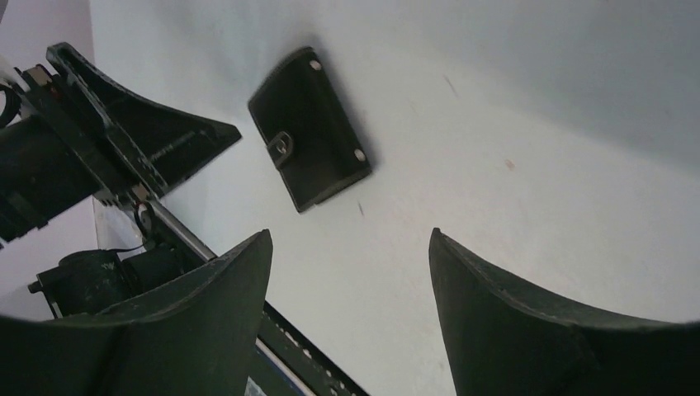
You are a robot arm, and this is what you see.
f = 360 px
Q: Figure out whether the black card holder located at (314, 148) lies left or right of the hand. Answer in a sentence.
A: The side of the gripper that the black card holder is on is the left.
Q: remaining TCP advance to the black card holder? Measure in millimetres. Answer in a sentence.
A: The approach depth from the fingertips to the black card holder is about 111 millimeters.
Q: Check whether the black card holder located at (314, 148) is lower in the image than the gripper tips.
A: No.
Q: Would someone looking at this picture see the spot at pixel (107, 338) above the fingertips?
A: No.
